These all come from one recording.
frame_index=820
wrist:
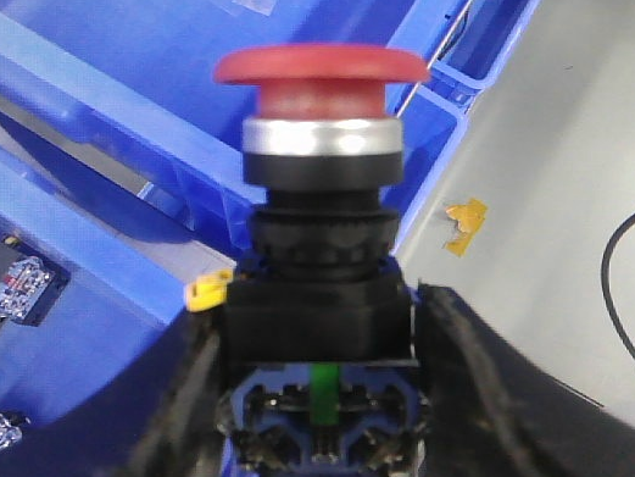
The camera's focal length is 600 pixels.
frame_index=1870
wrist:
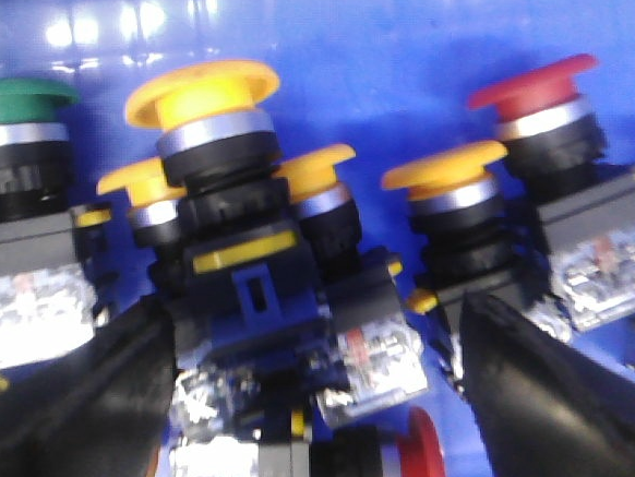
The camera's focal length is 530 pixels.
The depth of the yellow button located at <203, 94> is 122 mm.
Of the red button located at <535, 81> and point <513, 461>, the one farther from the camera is the red button located at <535, 81>.
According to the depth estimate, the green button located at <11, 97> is 146 mm from the camera.
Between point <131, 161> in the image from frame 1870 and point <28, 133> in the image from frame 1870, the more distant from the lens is point <131, 161> in the image from frame 1870.
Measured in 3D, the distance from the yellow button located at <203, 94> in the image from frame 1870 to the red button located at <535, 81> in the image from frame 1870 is 93 mm.
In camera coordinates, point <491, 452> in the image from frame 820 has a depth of 83 mm.
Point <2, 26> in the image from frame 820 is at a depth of 236 mm.
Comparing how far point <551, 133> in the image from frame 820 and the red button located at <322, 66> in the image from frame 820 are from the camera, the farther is point <551, 133> in the image from frame 820.
